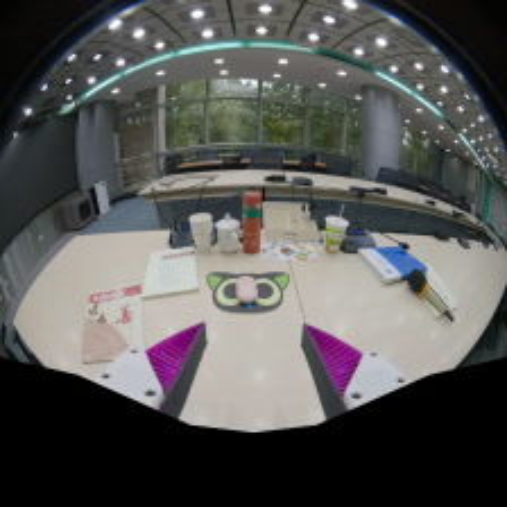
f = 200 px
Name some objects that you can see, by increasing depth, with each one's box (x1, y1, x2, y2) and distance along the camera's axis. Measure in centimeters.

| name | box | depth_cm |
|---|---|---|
| white paper booklet | [81, 285, 145, 362] | 43.1 |
| pink oval object | [235, 276, 258, 303] | 53.7 |
| cat face mat | [206, 272, 290, 312] | 59.0 |
| white paper booklet | [143, 247, 199, 299] | 62.2 |
| blue book | [358, 247, 428, 283] | 63.2 |
| red bottle | [242, 190, 263, 254] | 65.2 |
| white lidded mug | [190, 213, 213, 254] | 65.3 |
| white paper cup | [190, 213, 213, 233] | 65.6 |
| white paper cup | [324, 215, 349, 254] | 66.0 |
| white lidded mug | [215, 213, 240, 254] | 67.2 |
| white paper cup | [192, 233, 210, 254] | 69.5 |
| colorful sticker sheet | [263, 242, 319, 263] | 74.5 |
| beige box | [263, 201, 319, 242] | 83.5 |

